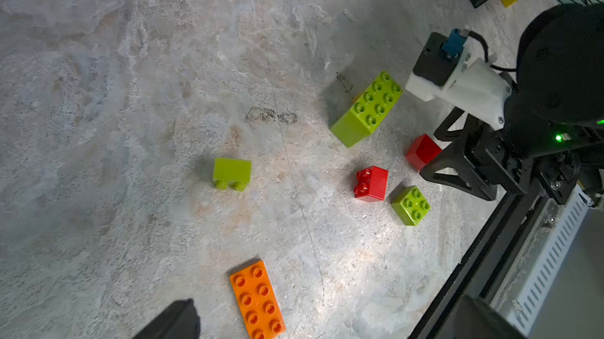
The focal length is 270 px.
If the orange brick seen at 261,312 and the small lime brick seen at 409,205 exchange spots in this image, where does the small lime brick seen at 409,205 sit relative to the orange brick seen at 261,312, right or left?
Left
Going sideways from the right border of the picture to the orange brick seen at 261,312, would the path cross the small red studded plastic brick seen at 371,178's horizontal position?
Yes
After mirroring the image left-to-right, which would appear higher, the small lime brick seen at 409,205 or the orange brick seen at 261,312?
The small lime brick
